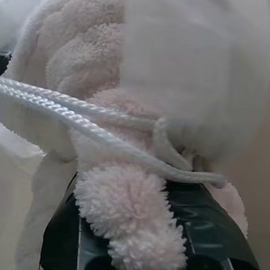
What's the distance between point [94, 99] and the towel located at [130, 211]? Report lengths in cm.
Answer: 2.8 cm
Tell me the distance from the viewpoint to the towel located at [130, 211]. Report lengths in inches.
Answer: 2.3 in
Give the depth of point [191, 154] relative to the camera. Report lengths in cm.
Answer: 7.5 cm
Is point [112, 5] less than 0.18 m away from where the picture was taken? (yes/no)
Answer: yes
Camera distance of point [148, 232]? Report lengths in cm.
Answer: 5.8 cm
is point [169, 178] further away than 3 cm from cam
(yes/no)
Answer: yes
